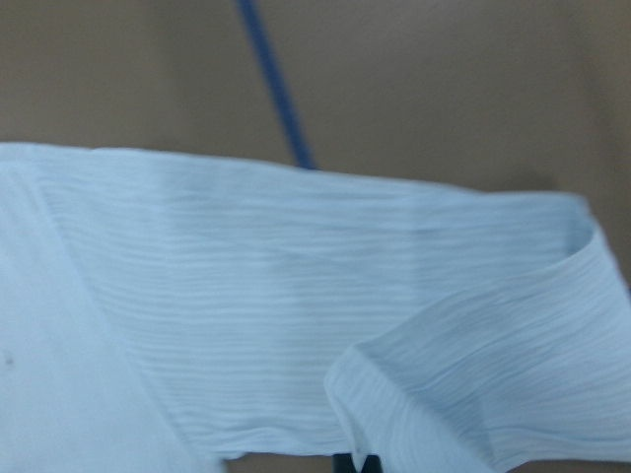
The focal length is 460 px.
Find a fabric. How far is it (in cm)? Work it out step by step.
Position in the image: (184, 295)
Endpoints: (315, 171), (315, 453)
Size in the image = 453 − 171 = 282 px
Actual size ≈ 16.0 cm
Distance = focal length × actual size ÷ size in the image = 460 × 16.0 ÷ 282 = 26.1 cm
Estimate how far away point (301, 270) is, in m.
0.256
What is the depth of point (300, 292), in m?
0.256
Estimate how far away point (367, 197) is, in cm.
24.3
